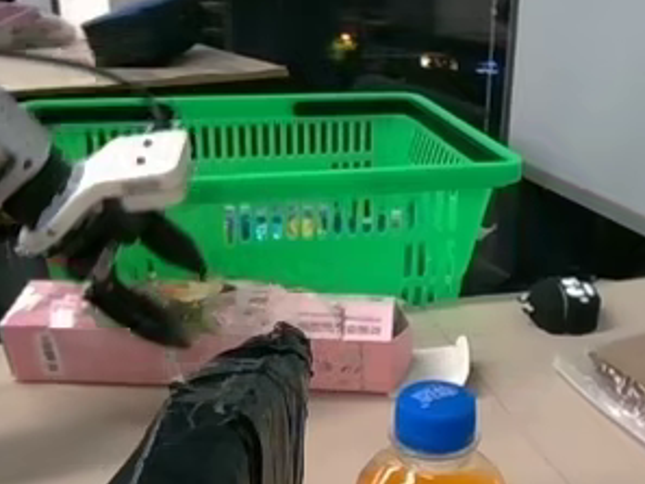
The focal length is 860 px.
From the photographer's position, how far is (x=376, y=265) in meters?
0.72

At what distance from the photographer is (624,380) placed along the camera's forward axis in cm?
53.4

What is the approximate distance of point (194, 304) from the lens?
1.881 ft

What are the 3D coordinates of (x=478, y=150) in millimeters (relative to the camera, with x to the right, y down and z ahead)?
(142, -81, 765)

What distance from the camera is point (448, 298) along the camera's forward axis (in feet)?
2.43

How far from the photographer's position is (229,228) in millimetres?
685

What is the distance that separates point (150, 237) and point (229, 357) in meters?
0.49

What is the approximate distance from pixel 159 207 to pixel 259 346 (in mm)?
428

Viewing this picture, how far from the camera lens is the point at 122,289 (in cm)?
54.7

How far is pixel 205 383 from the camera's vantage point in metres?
0.08

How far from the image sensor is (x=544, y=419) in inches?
21.41

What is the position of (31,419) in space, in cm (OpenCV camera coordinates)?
(-18.3, 11.4, 55.4)

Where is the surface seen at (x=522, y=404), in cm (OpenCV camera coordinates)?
(13.5, 11.0, 56.3)

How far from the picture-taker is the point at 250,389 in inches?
3.23

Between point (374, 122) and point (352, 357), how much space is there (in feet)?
1.41
